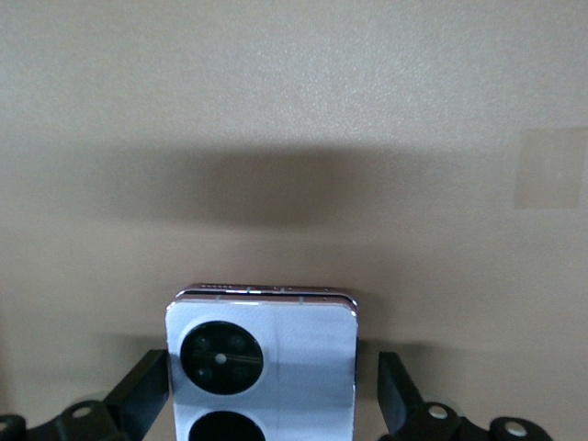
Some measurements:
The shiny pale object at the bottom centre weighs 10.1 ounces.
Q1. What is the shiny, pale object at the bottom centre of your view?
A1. A phone

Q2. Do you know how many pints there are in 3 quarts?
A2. 6 pints

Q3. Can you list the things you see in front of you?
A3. I see a pale phone, two black gripper fingers and a plain beige surface with a faint rectangular patch.

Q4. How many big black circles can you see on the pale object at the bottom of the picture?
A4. Two

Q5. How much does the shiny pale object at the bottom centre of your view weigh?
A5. 10.1 ounces

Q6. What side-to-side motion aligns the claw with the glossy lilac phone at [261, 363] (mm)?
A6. left: 4mm

